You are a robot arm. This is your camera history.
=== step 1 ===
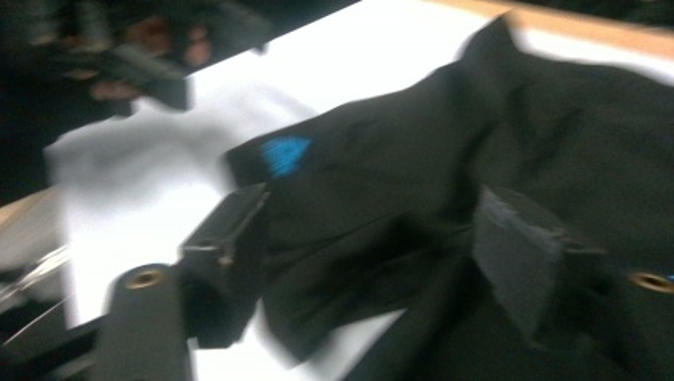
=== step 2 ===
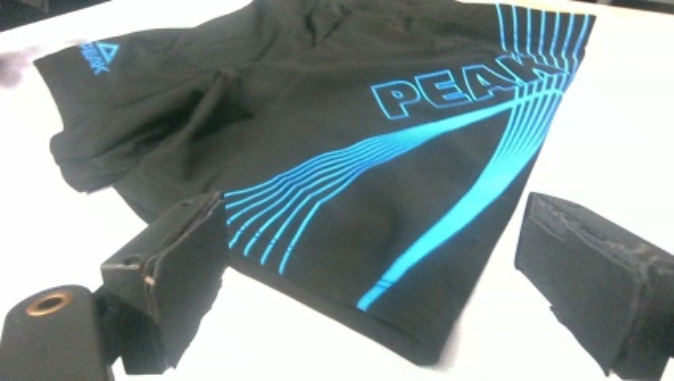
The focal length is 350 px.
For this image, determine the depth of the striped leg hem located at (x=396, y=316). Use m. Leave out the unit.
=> 0.139
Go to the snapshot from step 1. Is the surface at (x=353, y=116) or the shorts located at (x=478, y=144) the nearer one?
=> shorts located at (x=478, y=144)
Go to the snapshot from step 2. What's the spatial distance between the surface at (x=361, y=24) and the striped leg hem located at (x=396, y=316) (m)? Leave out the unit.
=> 0.274
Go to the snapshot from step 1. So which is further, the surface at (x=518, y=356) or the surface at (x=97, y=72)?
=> surface at (x=97, y=72)
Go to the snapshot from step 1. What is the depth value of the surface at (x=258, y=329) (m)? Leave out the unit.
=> 0.193
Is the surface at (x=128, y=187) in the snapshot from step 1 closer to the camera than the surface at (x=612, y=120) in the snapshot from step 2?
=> nope
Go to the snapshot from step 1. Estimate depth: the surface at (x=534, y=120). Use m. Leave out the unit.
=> 0.257
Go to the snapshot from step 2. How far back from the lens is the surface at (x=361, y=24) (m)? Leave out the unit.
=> 0.320
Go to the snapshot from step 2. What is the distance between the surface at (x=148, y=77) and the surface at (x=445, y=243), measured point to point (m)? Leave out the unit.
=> 0.280
